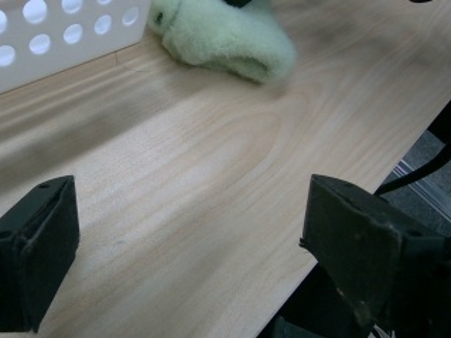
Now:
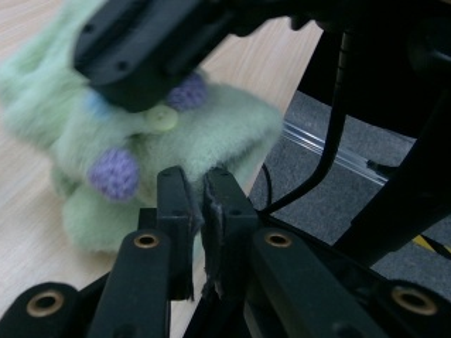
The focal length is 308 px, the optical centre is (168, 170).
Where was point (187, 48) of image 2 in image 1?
moved
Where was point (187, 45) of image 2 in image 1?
moved
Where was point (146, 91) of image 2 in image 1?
moved
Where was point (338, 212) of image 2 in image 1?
hidden
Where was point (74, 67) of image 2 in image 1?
moved
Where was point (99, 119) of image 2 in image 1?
moved
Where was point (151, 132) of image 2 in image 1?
moved
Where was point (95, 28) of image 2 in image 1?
moved
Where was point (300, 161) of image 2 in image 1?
hidden
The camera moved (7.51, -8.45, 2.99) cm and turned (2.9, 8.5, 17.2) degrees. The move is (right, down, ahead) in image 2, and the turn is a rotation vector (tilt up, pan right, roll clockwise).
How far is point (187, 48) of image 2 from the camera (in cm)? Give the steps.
Match in image 1: it moved, so can't triangulate
Estimated depth ≈ 7.9 cm
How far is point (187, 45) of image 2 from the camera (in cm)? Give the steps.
Match in image 1: it moved, so can't triangulate
Estimated depth ≈ 7.8 cm
